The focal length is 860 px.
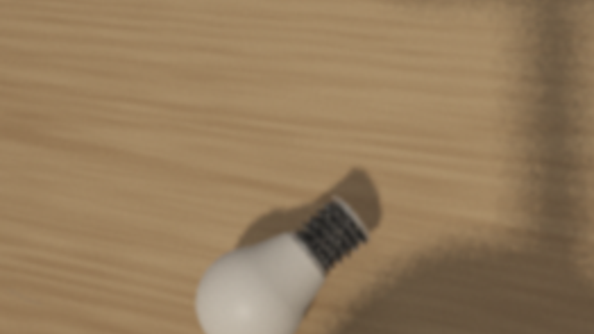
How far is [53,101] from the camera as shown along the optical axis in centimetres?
23.2

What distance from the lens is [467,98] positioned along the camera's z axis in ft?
0.62

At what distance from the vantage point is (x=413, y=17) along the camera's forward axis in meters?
0.21

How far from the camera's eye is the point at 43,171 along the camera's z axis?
0.22 m

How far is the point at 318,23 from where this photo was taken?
21.7cm

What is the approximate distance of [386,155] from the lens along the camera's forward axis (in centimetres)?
18.7

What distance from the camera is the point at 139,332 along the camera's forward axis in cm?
18.4

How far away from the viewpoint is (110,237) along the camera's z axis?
0.658ft
